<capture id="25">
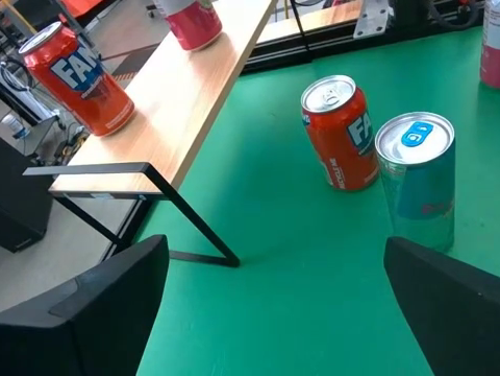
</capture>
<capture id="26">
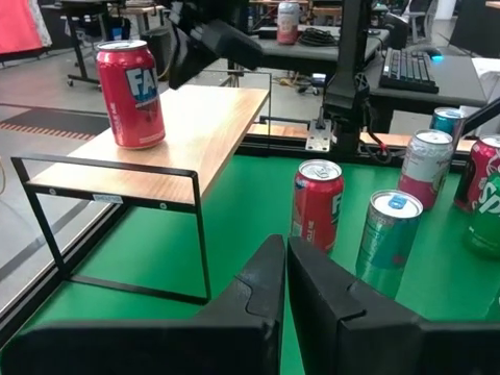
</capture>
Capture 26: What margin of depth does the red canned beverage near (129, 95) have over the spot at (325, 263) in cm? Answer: about 30.3 cm
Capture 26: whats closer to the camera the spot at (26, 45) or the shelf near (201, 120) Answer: the shelf near (201, 120)
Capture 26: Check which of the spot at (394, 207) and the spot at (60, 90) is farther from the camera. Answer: the spot at (60, 90)
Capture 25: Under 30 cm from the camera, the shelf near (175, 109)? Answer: no
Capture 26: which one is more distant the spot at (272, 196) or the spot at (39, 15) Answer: the spot at (39, 15)
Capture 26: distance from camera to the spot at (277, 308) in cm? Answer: about 6.2 cm
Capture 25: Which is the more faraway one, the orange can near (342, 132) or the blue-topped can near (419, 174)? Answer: the orange can
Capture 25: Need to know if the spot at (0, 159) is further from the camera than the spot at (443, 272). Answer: yes
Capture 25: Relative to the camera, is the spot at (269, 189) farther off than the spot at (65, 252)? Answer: no
